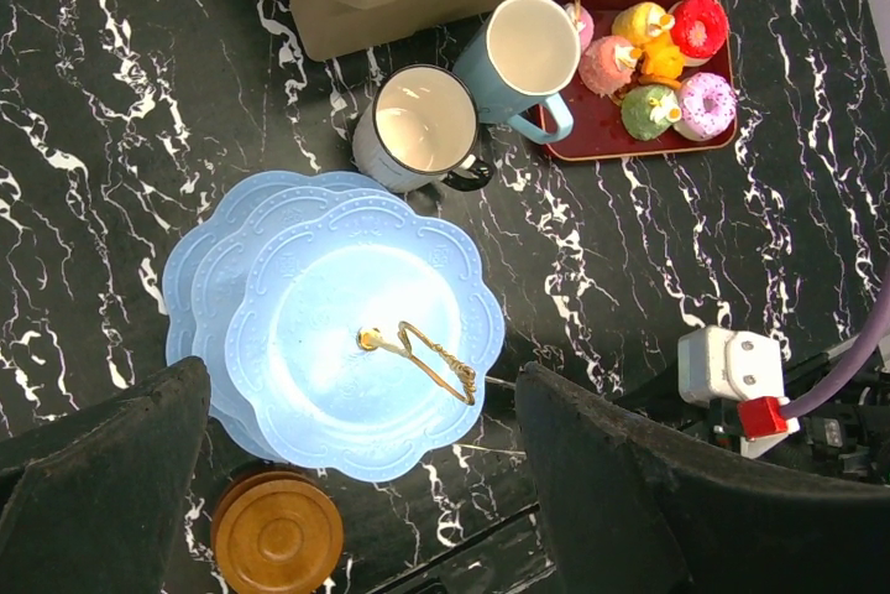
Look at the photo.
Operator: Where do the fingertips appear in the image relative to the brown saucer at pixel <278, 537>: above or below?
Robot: The fingertips appear above the brown saucer at pixel <278, 537> in the image.
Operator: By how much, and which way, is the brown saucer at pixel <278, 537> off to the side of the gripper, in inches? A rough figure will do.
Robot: The left/right displacement of the brown saucer at pixel <278, 537> relative to the tool tip is 3 inches left.
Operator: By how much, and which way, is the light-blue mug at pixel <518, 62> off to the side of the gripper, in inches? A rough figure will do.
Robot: The left/right displacement of the light-blue mug at pixel <518, 62> relative to the tool tip is 5 inches right.
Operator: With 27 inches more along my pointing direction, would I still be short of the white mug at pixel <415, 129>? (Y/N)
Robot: N.
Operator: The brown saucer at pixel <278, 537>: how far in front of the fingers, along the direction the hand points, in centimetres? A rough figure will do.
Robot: Ignoring sideways offset, the brown saucer at pixel <278, 537> is ahead of the fingertips along the approach axis by 6 centimetres.
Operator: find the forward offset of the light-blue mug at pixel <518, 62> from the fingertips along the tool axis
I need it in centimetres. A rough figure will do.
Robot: To be level with the light-blue mug at pixel <518, 62>, the gripper must still advance 34 centimetres.
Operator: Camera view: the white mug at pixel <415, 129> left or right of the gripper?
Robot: Relative to my fingers, the white mug at pixel <415, 129> is on my right.
